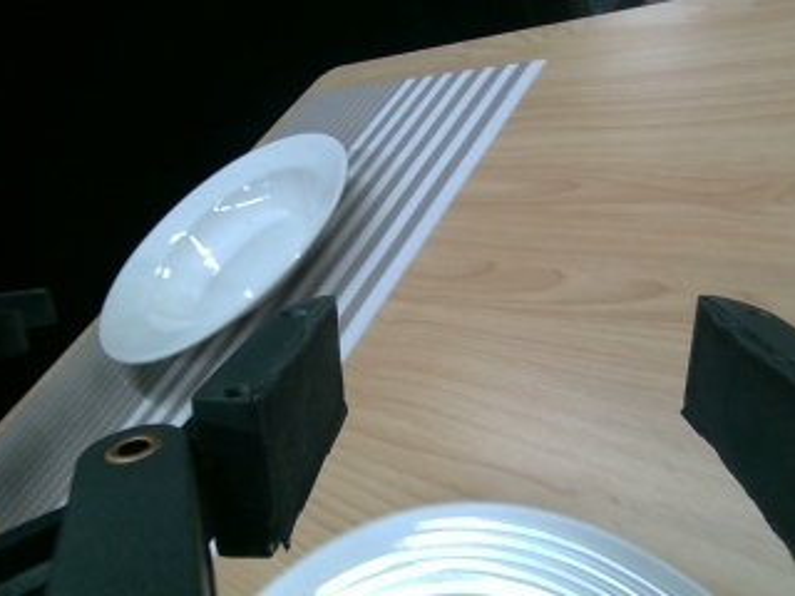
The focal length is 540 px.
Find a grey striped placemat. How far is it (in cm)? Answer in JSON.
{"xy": [431, 150], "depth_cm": 39.2}
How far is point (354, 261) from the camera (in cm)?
34.6
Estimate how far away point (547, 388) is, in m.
0.225
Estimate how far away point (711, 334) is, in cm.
9.1
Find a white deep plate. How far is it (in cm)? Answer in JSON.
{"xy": [224, 249], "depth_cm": 42.7}
